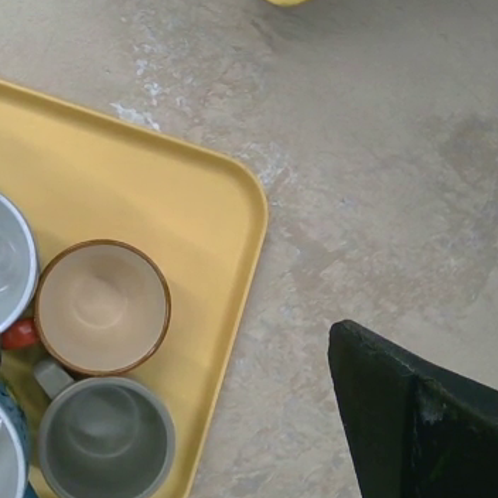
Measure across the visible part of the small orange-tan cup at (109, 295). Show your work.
Real size ≈ 6.4 cm
Edge pixels: (65, 364), (138, 251)
Size in pixels = sqrt((138 - 65)^2 + (364 - 251)^2) = 135 px
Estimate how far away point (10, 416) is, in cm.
21.0
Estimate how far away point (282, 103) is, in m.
0.333
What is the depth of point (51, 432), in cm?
27.2
